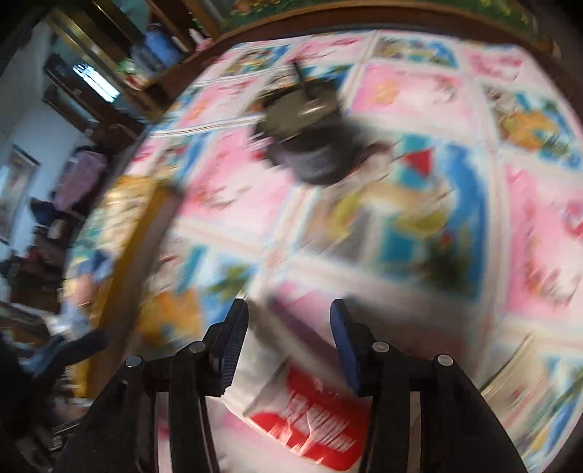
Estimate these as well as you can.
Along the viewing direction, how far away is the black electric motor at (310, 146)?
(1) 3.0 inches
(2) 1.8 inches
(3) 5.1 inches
(3) 5.1 inches
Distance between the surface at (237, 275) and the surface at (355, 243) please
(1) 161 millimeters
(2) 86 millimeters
(2) 86 millimeters
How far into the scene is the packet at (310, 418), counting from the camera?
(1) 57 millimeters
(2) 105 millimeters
(2) 105 millimeters
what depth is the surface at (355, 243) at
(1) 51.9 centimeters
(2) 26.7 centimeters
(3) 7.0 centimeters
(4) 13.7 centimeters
(4) 13.7 centimeters
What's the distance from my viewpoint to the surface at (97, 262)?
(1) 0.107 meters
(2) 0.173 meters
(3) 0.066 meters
(2) 0.173 meters
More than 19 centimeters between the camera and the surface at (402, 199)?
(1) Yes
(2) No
(2) No
